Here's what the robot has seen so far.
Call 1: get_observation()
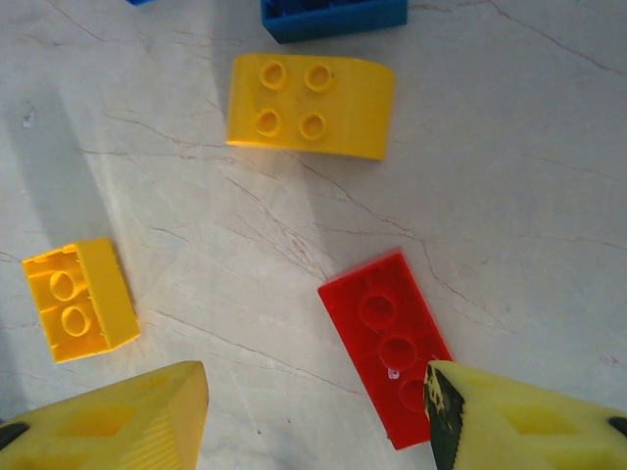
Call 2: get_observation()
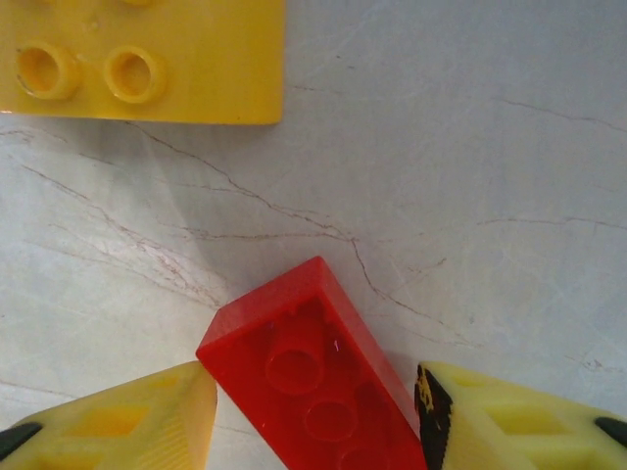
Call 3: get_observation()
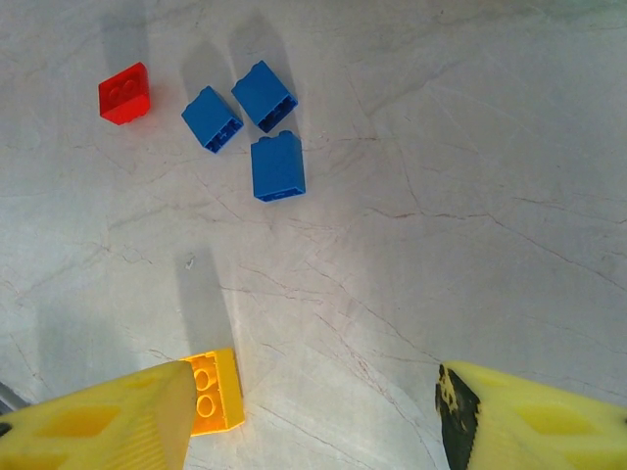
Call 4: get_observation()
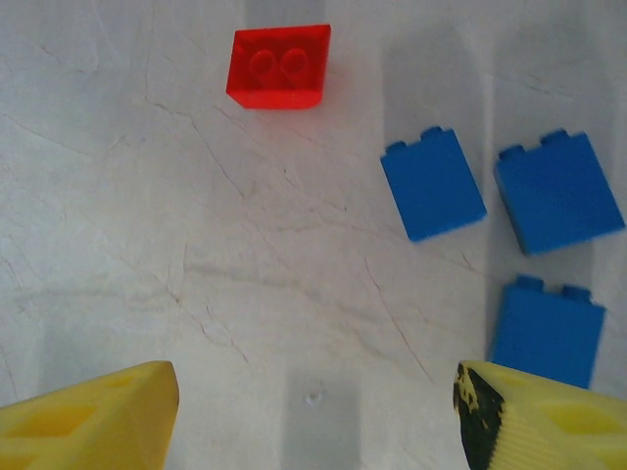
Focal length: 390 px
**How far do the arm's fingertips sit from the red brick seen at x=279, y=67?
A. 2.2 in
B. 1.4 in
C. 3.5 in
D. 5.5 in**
D

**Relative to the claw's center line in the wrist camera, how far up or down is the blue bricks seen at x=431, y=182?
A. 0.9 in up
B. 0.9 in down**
A

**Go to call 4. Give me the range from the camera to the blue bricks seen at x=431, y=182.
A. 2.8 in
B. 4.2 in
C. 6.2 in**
C

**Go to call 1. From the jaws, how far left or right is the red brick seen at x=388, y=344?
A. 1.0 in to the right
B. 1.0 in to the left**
A

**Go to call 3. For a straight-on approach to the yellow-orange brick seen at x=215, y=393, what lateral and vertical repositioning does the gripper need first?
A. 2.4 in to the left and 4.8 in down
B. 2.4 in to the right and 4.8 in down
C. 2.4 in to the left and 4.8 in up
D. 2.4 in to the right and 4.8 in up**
A

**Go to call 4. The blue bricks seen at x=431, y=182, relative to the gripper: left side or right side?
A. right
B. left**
A

